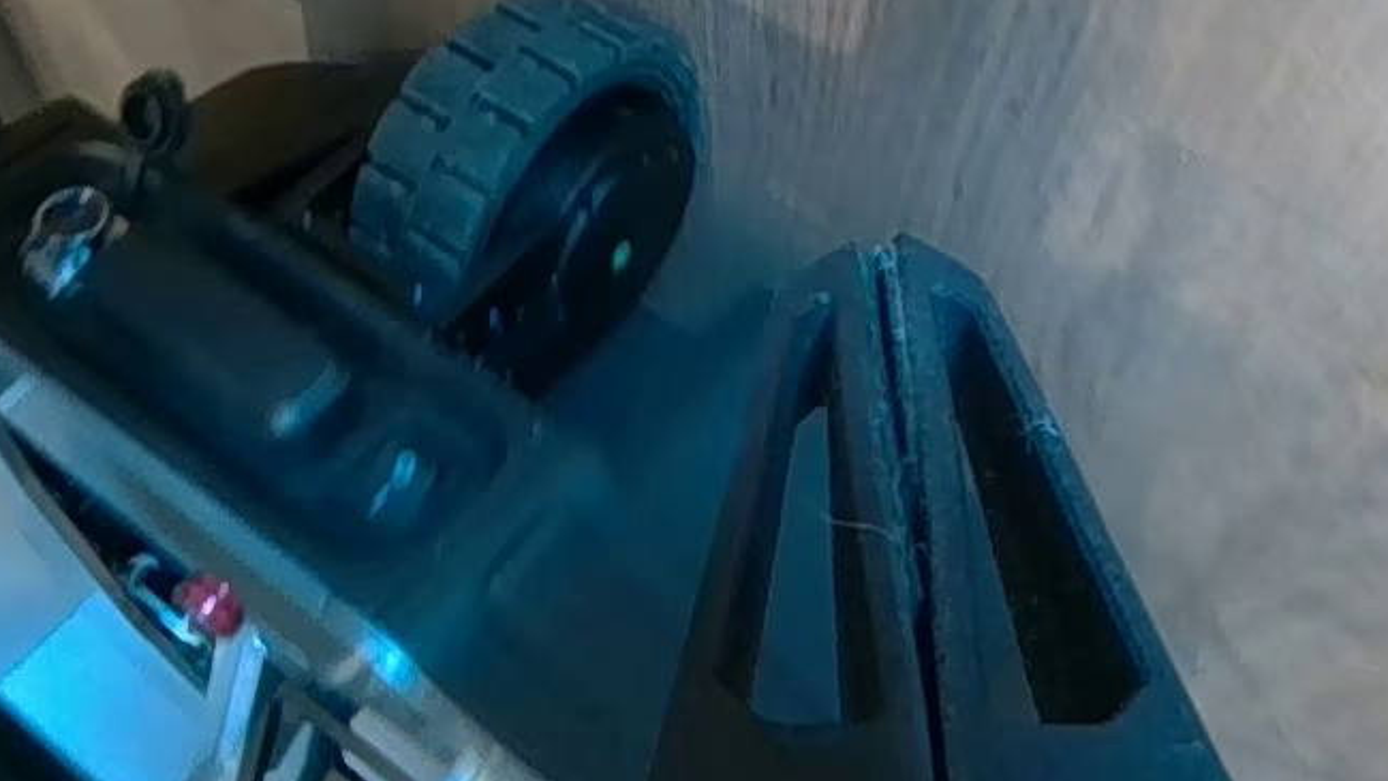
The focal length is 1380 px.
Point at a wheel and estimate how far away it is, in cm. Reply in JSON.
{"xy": [540, 138], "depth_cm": 44.9}
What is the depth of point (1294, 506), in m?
0.471
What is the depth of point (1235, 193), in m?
0.400
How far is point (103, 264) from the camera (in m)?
0.404
